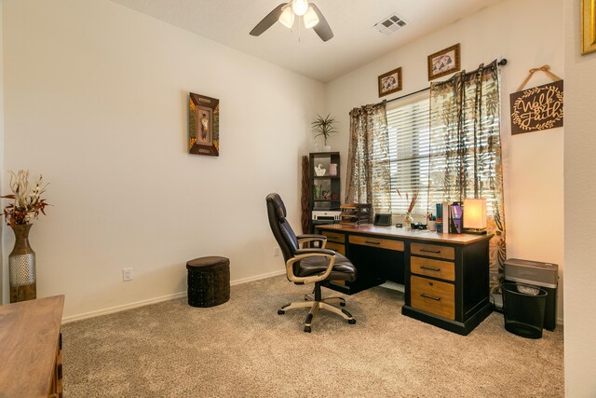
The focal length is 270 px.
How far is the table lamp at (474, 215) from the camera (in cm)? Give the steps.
Edges: (474, 198), (474, 232)
True size ≈ 30.6 cm
Size in the image = 232 − 198 = 34 px
Distance = focal length × true size ÷ size in the image = 270 × 30.6 ÷ 34 = 243.0 cm
